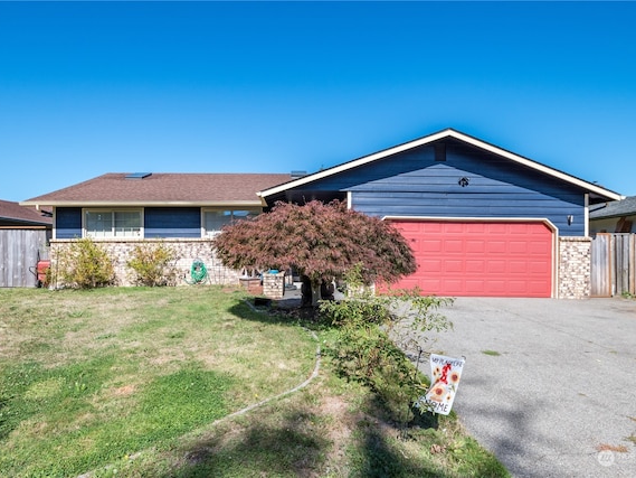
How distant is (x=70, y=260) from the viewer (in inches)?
462

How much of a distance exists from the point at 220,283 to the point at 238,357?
8.15 meters

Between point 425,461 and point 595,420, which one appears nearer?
point 425,461

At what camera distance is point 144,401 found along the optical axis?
3.60m

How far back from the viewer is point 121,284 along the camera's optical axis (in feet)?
40.4

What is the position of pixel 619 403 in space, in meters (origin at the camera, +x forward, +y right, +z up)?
(3.72, 3.16, -1.72)

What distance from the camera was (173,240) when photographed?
495 inches

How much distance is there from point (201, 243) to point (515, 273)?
33.8 ft

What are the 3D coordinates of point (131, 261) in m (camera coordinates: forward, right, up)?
(12.04, -6.19, -0.74)

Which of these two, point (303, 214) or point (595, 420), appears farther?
point (303, 214)

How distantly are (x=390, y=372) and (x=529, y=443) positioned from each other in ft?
4.40

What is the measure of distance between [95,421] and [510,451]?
3.54m

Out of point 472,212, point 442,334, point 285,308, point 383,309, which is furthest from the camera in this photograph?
point 472,212

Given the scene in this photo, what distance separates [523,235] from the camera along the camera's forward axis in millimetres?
10880

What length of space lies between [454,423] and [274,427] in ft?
5.36

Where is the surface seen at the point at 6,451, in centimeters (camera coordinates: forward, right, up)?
(282, -241, -164)

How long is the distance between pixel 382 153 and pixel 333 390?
8366 millimetres

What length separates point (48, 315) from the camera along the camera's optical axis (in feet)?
24.9

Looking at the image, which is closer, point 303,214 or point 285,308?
point 303,214

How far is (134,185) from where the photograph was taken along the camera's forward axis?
14.6 metres

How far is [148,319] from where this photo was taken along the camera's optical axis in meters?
7.19

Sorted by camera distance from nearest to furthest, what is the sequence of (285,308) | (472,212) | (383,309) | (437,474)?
(437,474) < (383,309) < (285,308) < (472,212)

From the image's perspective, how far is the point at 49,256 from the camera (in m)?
12.0
